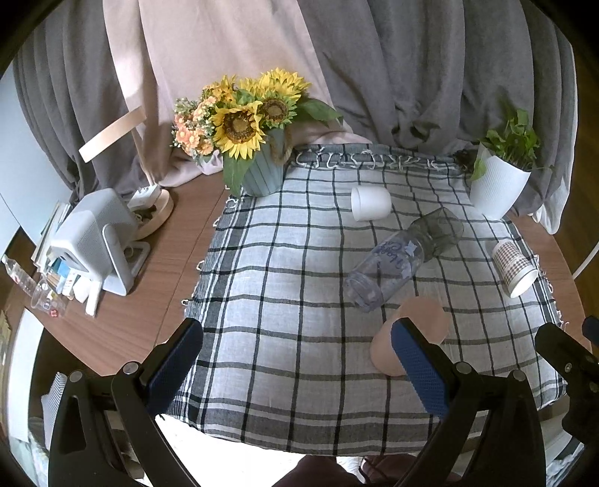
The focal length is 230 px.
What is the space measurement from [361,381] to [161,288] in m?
0.383

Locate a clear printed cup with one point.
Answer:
(386, 274)

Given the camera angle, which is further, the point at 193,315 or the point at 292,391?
the point at 193,315

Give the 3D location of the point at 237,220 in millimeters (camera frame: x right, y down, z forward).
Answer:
(-126, -72, 470)

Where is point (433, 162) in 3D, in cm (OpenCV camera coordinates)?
(36.3, -24.4, 50.0)

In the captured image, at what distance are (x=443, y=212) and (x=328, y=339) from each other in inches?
11.57

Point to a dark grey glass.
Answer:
(438, 230)

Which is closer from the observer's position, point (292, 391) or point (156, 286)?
point (292, 391)

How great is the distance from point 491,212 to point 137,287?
2.633ft

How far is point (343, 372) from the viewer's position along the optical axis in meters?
0.264

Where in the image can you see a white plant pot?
(498, 187)

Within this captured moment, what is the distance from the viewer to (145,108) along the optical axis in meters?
0.445

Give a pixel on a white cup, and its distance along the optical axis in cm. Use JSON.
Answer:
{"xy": [371, 202], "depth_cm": 38.1}

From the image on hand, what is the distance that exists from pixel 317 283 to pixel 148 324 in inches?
12.18

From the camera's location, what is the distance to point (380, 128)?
0.481m

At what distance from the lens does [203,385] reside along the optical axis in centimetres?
26.6

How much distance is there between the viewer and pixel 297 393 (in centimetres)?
25.4

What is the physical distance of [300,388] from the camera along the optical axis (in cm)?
25.8

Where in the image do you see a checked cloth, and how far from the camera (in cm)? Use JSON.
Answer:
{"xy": [285, 300], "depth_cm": 34.2}

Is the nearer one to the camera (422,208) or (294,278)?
(294,278)

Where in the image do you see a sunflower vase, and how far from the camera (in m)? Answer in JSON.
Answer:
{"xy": [258, 172], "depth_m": 0.451}

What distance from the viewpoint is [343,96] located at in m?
0.479

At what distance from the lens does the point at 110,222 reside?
320mm
